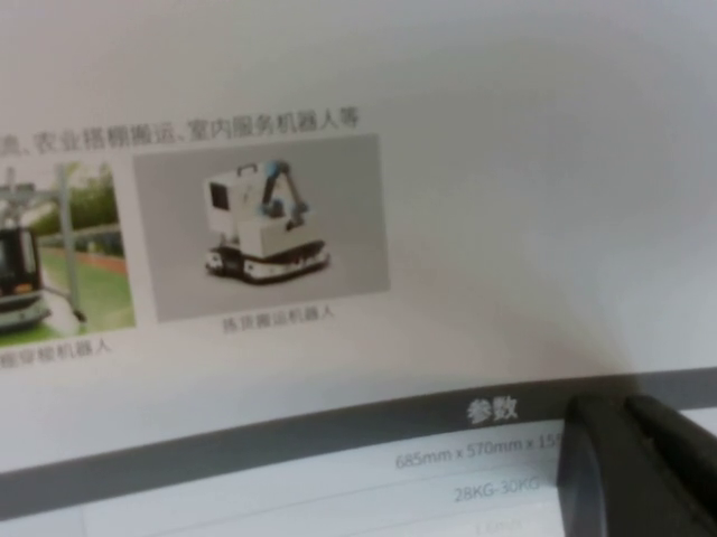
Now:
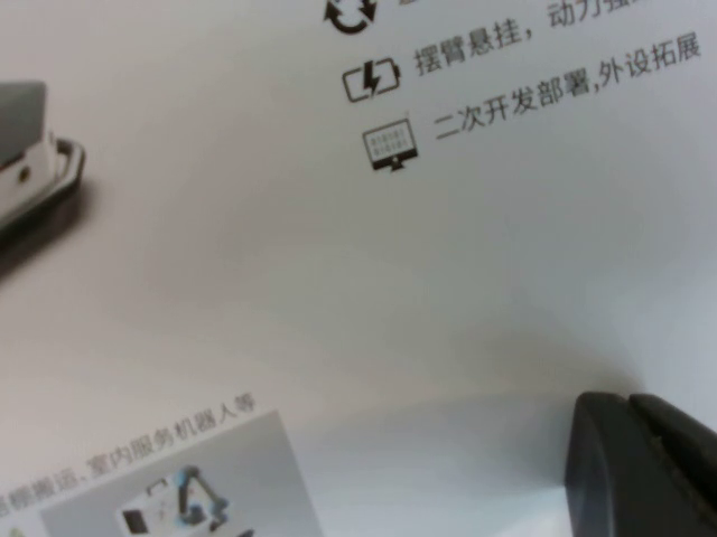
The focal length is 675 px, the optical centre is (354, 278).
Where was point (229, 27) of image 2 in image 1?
out of view
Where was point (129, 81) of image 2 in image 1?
out of view
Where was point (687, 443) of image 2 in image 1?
on the gripper
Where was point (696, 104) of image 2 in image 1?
out of view
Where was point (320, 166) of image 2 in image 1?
out of view
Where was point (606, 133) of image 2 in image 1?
out of view
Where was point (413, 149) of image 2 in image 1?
out of view
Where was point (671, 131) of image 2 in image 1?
out of view
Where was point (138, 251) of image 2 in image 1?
out of view
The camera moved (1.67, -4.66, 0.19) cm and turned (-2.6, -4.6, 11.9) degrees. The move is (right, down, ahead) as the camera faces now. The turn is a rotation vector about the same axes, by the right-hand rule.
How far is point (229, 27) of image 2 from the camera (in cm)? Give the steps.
In image 1: out of view, so can't triangulate
Estimated depth ≈ 10.2 cm
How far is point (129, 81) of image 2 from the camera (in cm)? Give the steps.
In image 1: out of view, so can't triangulate
Estimated depth ≈ 10.2 cm
